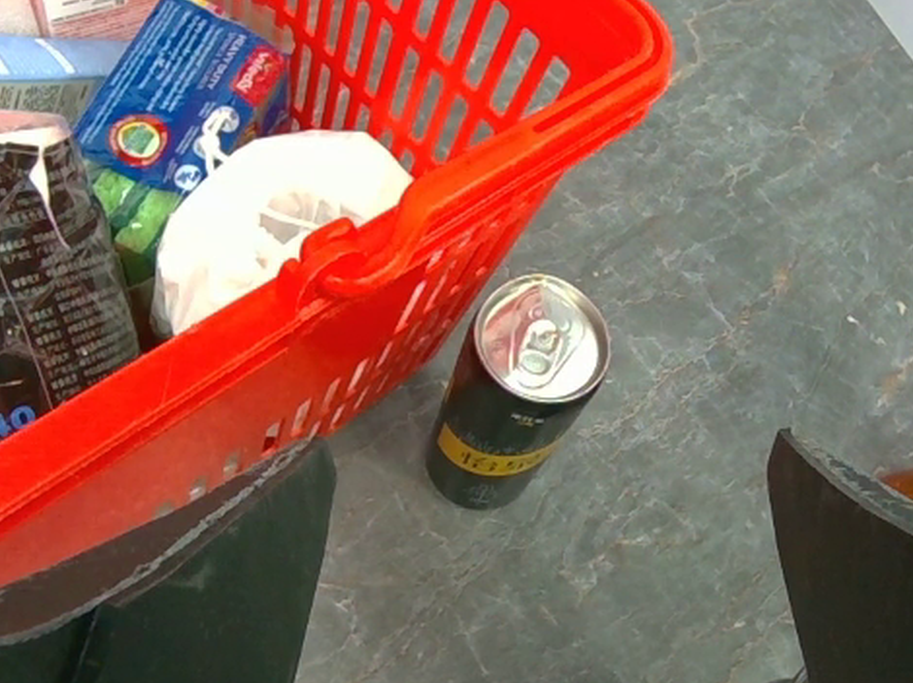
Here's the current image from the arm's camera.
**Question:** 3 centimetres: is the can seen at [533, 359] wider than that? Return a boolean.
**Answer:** true

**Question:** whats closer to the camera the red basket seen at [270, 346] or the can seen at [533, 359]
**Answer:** red basket

